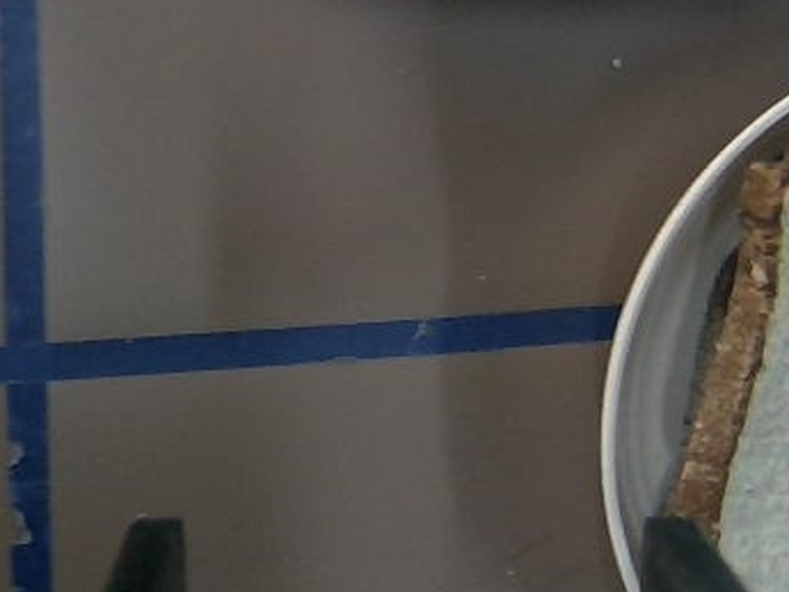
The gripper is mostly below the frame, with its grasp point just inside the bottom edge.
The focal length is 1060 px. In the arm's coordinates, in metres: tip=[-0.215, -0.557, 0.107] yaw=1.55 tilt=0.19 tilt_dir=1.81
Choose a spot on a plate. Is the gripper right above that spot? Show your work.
Plate: at (634, 405)
Going straight down, the gripper lands at: (294, 388)
Gap right in the picture ≈ 0.087 m
Gap up in the picture ≈ -0.006 m
Picture right, in the arm's axes = (cos(yaw), sin(yaw)) = (cos(1.55), sin(1.55)) = (0.021, 1.000)
Picture up, in the arm's axes = (-sin(yaw), cos(yaw)) = (-1.000, 0.021)
Move = gap right * picture right + gap up * picture up = 0.087 * (0.021, 1.000) + (-0.006) * (-1.000, 0.021) = (0.008, 0.087) m
New position = tip + move = (-0.215, -0.557) + (0.008, 0.087) = (-0.207, -0.470) m
Length of the move = sqrt(0.008^2 + 0.087^2) = 0.087 m
Lined up (within 0.02 m)? 0.087 >= 0.02, so no
